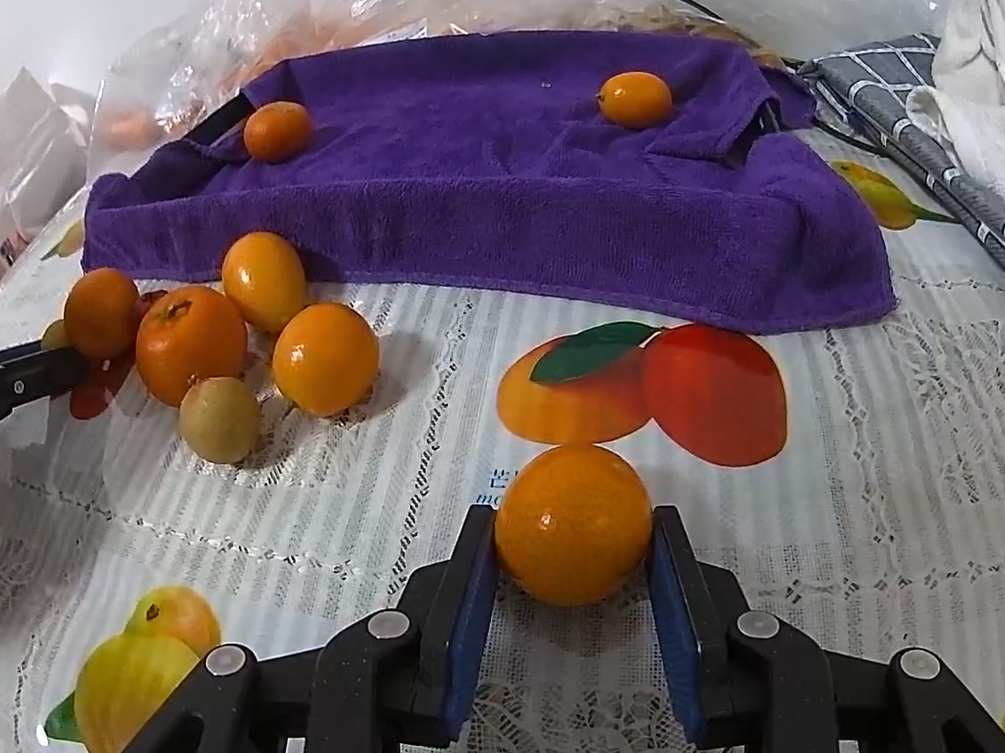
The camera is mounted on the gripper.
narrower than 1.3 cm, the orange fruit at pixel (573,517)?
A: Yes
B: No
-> B
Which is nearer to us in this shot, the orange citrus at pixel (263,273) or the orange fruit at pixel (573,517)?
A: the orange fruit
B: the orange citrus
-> A
